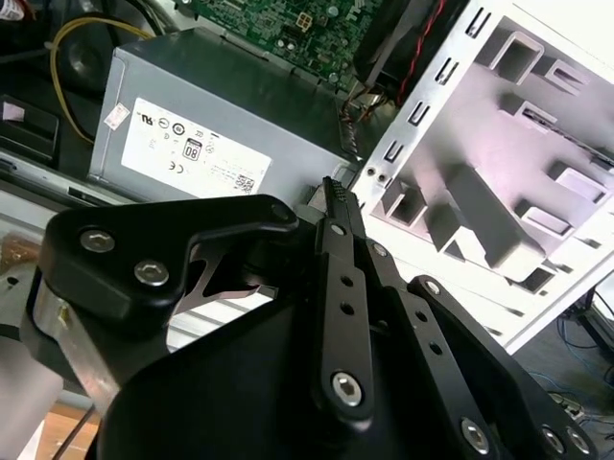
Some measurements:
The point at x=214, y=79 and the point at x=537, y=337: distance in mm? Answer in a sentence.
The distance from the point at x=214, y=79 to the point at x=537, y=337 is 1799 mm.
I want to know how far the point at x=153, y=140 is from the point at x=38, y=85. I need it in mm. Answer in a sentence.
The distance from the point at x=153, y=140 to the point at x=38, y=85 is 187 mm.
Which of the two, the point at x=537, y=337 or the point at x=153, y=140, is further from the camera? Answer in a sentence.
Of the point at x=537, y=337 and the point at x=153, y=140, the one sitting further away is the point at x=537, y=337.
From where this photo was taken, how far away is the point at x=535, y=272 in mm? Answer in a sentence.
The distance from the camera to the point at x=535, y=272 is 406 mm.
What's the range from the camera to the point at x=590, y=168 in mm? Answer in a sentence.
The picture puts the point at x=590, y=168 at a depth of 363 mm.
